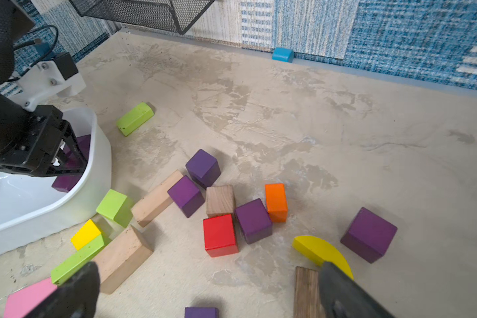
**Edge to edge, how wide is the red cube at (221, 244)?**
0.031 m

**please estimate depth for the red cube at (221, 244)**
0.218 m

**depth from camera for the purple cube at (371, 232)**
0.195 m

